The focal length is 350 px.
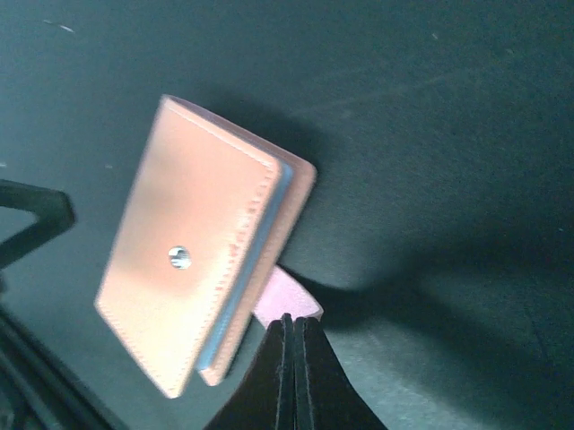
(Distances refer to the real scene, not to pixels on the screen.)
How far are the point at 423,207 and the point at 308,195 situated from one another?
0.134 feet

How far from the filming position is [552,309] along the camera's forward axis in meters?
0.09

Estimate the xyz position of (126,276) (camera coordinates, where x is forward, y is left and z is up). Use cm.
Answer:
(15.4, 6.9, -2.7)

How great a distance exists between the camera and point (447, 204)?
105mm

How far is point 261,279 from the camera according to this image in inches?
5.25

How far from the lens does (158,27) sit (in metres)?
0.18

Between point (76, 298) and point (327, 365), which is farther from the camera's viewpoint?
point (76, 298)

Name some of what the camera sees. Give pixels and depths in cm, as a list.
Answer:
- light blue credit card (244,269): 12.6 cm

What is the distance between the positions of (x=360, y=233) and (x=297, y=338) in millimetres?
49

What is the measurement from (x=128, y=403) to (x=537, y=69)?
0.772 ft

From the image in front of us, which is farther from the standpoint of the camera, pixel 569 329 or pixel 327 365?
pixel 569 329

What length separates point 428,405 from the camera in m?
0.11

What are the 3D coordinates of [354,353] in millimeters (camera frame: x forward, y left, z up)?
(122, -25, -48)

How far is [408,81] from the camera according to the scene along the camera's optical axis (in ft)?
0.36

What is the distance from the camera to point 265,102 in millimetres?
142

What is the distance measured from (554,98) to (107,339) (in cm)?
23.4

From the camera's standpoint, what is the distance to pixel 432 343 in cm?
10.8
